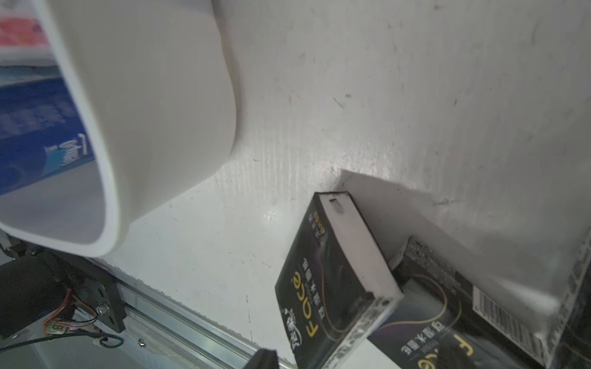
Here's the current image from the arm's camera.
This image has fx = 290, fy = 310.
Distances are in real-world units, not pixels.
Between the spot at (558, 137) and the spot at (346, 318), the distance is 8.4 cm.
The spot at (323, 186) lies at roughly 12.8 cm from the camera.
Measured from the camera, the spot at (360, 11) is 9.5 cm away.
